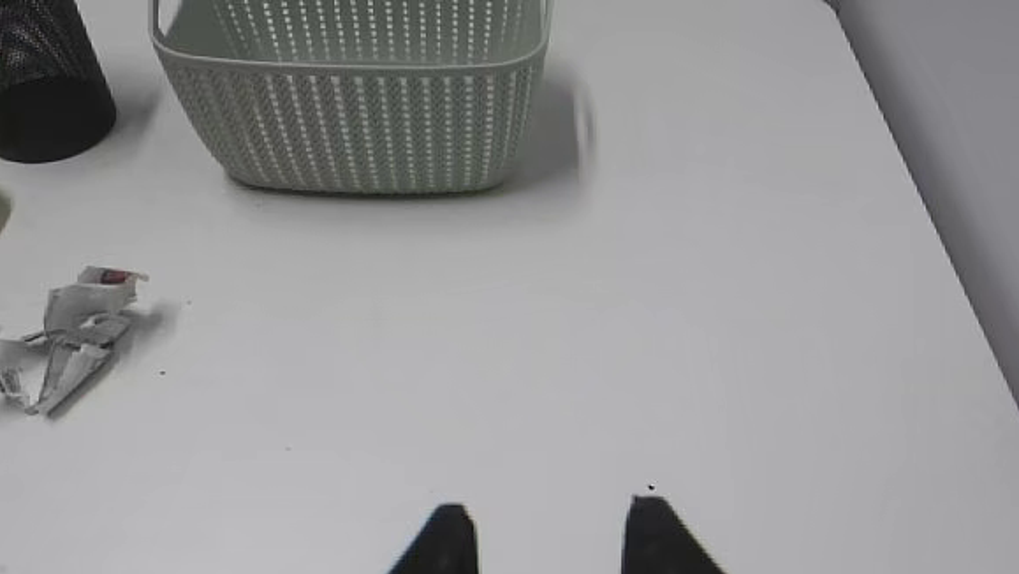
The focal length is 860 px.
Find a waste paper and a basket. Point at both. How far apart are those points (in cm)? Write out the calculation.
Waste paper: pixel (65, 335), depth ≈ 40.7 cm
Basket: pixel (358, 99), depth ≈ 43.8 cm
Offset in the image plane ≈ 17.7 cm
Depth offset = 43.8 - 40.7 = 3.1 cm
Straight-line distance = √(offset in the image plane² + depth offset²) = √(17.7² + 3.1²) = 18.0 cm
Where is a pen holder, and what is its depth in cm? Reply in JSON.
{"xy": [46, 80], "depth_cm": 48.3}
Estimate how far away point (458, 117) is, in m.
0.453
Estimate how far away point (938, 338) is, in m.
0.449
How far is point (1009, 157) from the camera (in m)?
0.501
